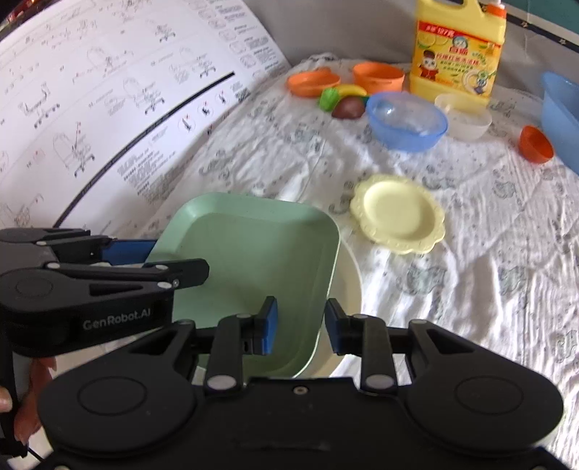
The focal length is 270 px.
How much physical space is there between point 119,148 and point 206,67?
239 mm

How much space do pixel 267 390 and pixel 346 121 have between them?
37.7 centimetres

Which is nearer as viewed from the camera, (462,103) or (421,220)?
(421,220)

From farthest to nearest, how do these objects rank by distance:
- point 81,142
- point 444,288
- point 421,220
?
point 81,142, point 421,220, point 444,288

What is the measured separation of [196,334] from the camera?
8.5 cm

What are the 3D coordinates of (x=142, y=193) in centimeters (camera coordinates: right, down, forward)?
(-23.5, -6.7, 34.9)

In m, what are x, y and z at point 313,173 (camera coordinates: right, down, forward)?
(0.016, -0.075, 0.305)

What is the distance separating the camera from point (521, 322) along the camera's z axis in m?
0.177

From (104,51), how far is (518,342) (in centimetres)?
70.0

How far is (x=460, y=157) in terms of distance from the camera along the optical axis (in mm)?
300

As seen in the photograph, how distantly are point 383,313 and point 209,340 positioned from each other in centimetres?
15.6

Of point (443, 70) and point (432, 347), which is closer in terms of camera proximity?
point (432, 347)

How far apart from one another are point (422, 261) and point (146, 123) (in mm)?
432

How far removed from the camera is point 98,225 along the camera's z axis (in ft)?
1.009

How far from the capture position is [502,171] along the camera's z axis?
28.2 cm

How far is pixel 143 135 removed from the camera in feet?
1.152

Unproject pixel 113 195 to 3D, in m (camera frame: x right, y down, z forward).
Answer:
(-0.272, -0.063, 0.321)

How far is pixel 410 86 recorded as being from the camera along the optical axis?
0.394 metres

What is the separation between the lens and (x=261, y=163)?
1.077ft

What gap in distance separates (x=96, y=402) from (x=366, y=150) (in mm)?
344

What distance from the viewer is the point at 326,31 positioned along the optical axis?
49.8cm

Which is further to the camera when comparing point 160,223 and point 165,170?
point 165,170

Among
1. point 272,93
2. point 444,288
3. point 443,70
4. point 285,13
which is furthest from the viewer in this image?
point 285,13
